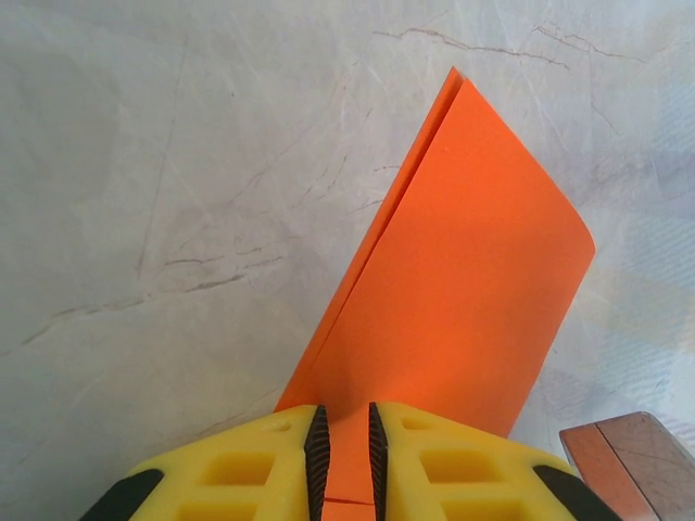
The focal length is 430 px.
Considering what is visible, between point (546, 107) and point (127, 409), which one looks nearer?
point (127, 409)

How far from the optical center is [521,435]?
0.16 metres

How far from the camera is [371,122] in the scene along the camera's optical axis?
8.4 centimetres

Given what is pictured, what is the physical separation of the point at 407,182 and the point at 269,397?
2.10 inches

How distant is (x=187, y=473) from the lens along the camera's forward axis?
0.201ft

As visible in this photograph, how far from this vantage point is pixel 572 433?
0.358ft

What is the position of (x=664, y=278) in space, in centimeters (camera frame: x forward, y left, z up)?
(22.1, -16.9, -0.9)

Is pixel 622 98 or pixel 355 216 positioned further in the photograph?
pixel 622 98

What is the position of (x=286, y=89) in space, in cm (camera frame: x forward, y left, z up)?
(7.1, 0.9, 2.9)

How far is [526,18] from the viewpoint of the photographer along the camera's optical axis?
0.344 feet

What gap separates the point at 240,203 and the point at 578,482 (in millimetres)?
65

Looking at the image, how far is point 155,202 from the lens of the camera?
63mm

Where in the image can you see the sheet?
(466, 281)

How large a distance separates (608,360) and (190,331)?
20.0cm

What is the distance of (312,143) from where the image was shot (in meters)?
0.08

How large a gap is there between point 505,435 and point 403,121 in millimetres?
120

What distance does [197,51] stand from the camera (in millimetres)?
62

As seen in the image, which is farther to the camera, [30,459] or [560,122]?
[560,122]
